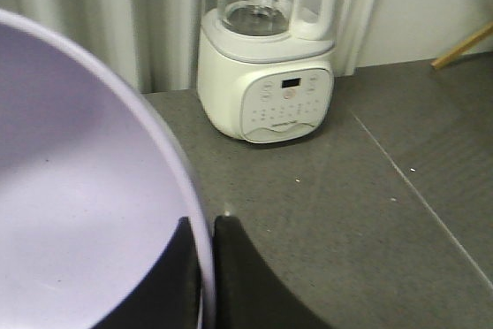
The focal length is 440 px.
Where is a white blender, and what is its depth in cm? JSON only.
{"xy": [266, 81], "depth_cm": 65.2}
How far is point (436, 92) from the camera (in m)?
0.924
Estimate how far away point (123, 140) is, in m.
0.147
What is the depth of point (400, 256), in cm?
59.7
